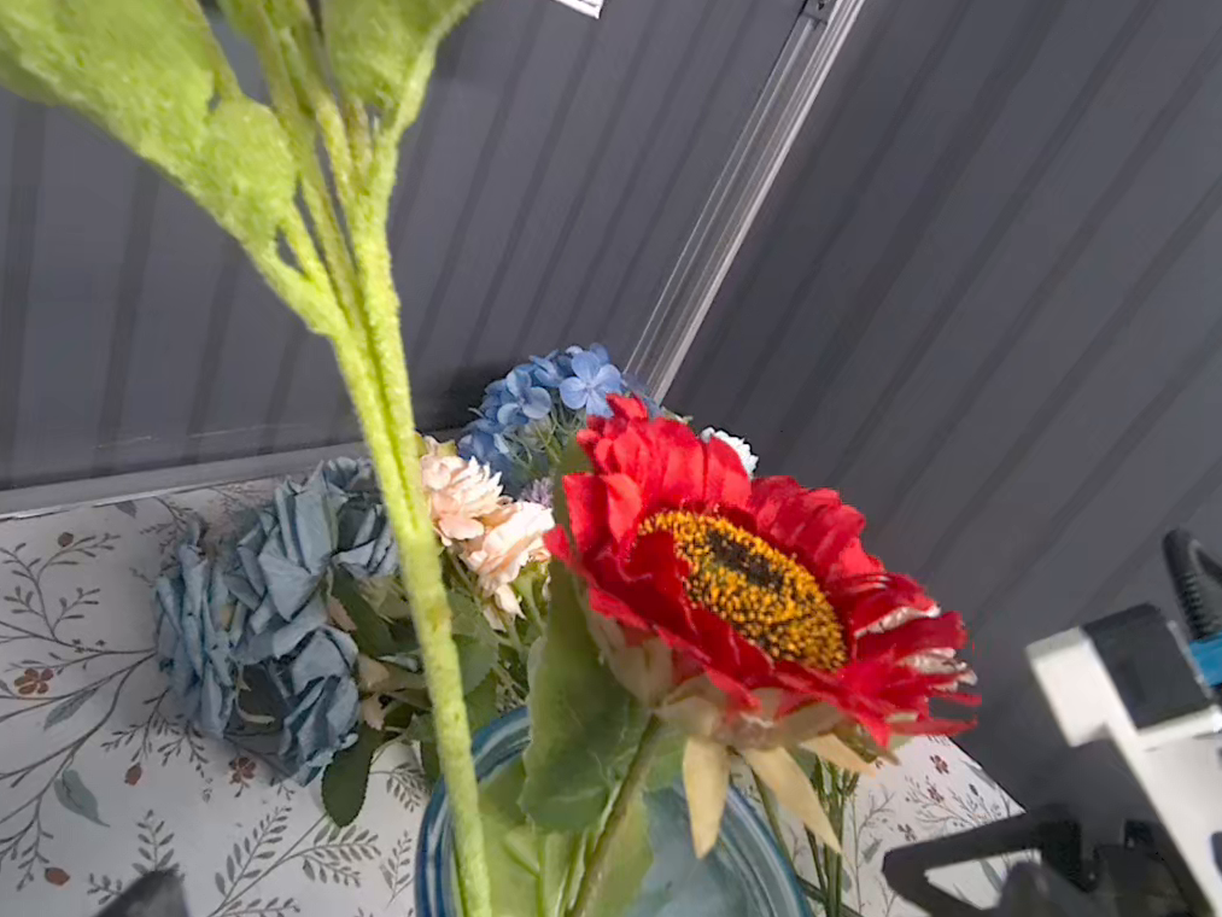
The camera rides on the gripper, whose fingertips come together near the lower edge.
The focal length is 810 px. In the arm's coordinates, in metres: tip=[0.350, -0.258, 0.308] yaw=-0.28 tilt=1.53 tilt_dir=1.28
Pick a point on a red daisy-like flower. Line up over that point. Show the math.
Red daisy-like flower: pixel (719, 559)
Spot straight below the gripper: below the image
Offset right in the image ≈ 0.026 m
Offset up in the image ≈ 0.070 m
Image right, in the arm's axes = (cos(yaw), sin(yaw)) = (cos(-0.28), sin(-0.28)) = (0.961, -0.276)
Image up, in the arm's axes = (-sin(yaw), cos(yaw)) = (0.276, 0.961)
Move = offset right × image right + offset up × image up = 0.026 × (0.961, -0.276) + 0.070 × (0.276, 0.961) = (0.044, 0.060) m
Target = tip + move = (0.350, -0.258) + (0.044, 0.060) = (0.394, -0.198) m
Distance to move = √(0.044² + 0.060²) = 0.074 m
Lined up before moving (within 0.02 m)? 0.074 ≥ 0.02, so no
